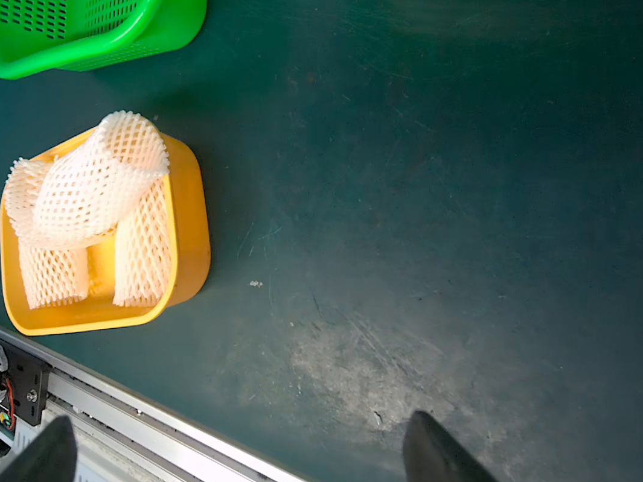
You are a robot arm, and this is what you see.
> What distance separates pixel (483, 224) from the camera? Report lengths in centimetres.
Close to 28.7 centimetres.
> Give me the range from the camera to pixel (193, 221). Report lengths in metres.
0.331 metres, roughly.
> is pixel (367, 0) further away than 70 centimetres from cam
no
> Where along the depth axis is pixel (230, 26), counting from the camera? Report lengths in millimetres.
Close to 353 millimetres.
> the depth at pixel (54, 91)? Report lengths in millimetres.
Roughly 446 millimetres from the viewpoint.
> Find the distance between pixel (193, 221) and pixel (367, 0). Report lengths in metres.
Straight line: 0.210 metres.
